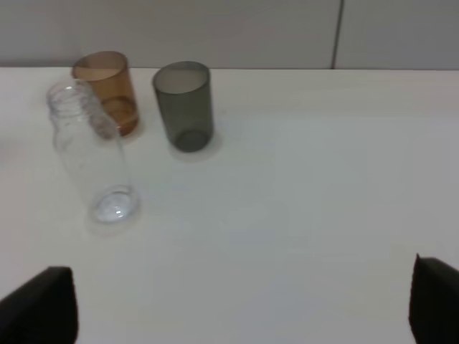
The width across the dark grey cup works out to 6 cm.
In real life, the dark grey cup is about 11 cm long.
From the viewpoint of this photo, the bottle is 41 cm away.
The dark grey cup sits 50 cm from the camera.
